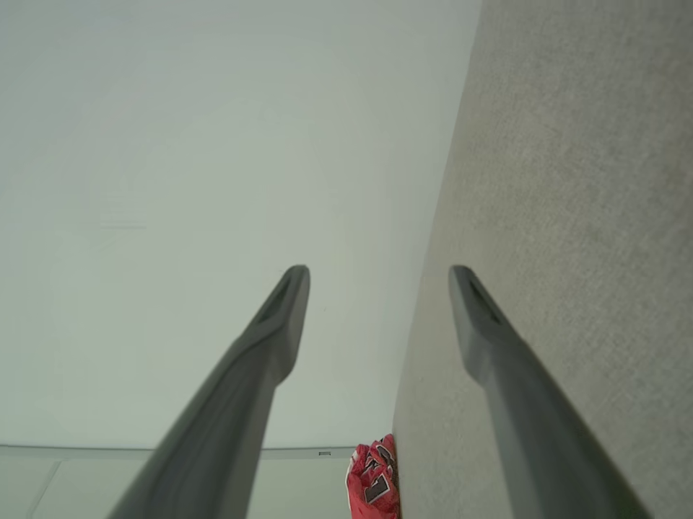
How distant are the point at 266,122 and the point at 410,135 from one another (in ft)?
0.744

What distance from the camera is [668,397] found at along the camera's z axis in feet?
0.368

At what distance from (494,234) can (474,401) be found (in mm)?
130

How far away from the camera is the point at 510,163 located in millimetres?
218

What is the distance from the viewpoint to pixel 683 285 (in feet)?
0.352

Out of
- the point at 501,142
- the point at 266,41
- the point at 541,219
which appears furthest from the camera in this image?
the point at 266,41

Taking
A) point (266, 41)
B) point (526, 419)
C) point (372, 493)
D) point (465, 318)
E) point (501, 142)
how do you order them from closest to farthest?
1. point (526, 419)
2. point (465, 318)
3. point (501, 142)
4. point (266, 41)
5. point (372, 493)

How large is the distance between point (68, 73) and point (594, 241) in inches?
26.95

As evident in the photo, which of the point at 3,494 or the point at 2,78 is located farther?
the point at 3,494

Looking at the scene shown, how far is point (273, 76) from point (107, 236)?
43.0cm

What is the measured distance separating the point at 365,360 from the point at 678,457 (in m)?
0.790

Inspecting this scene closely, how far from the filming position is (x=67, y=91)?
53.5cm

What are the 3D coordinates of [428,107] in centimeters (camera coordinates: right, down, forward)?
(12.7, -23.5, 53.3)

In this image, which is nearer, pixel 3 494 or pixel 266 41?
pixel 266 41

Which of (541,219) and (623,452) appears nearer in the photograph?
(623,452)

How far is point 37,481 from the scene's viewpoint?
0.861 metres

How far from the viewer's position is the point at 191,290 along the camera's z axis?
74.8 centimetres

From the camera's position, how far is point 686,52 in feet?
0.343

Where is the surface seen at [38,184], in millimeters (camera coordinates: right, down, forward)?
(-518, -127, 617)

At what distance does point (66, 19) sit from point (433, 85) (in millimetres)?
514

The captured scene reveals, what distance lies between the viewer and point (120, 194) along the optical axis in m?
0.628

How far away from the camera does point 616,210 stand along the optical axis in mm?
134

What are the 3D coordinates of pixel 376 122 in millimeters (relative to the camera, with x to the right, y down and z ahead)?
(47, -215, 548)
